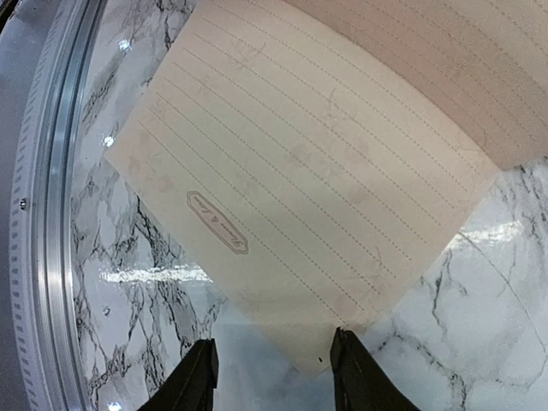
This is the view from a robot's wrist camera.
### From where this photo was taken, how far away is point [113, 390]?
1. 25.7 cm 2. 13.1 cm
2

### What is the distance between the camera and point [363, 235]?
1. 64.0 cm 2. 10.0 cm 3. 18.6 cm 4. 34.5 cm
2

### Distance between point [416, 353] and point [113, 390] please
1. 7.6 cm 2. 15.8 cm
2

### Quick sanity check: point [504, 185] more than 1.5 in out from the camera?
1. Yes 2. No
1

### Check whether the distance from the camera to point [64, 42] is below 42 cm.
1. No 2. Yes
2

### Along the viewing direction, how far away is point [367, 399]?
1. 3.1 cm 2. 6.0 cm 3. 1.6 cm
2

